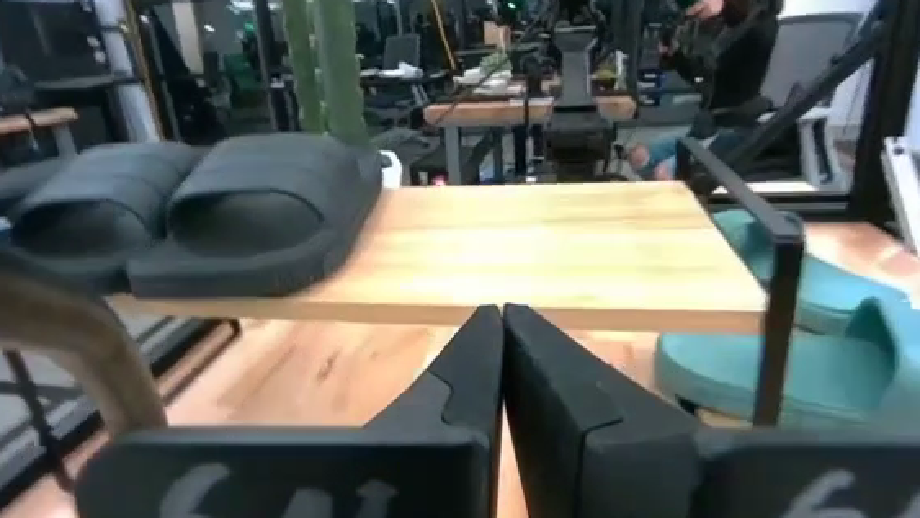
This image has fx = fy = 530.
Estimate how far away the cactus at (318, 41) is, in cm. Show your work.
Real span ≈ 6.4 cm
Opposite edges: (290, 45), (355, 37)
Span in pixels = sqrt((355 - 290)^2 + (45 - 37)^2) = 65 px
Depth = focal length * real span / span in pixels = 530 * 6.4 / 65 = 52.2 cm
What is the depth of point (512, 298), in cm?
23.9
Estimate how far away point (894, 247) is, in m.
0.600
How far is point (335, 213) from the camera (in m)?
0.279
